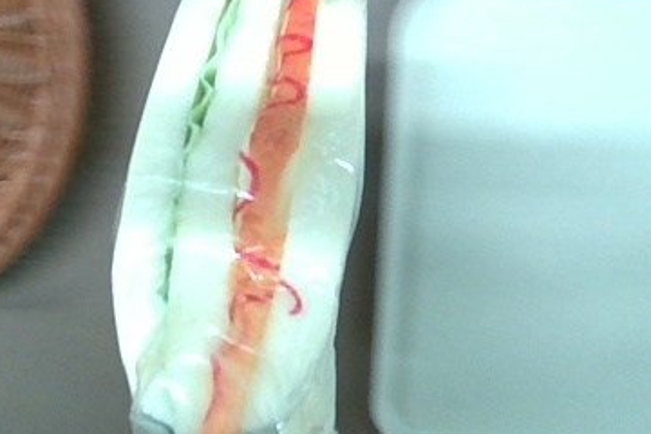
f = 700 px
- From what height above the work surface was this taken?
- 0.361 m.
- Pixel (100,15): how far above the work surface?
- 0.000 m.
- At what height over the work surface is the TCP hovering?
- 0.221 m.
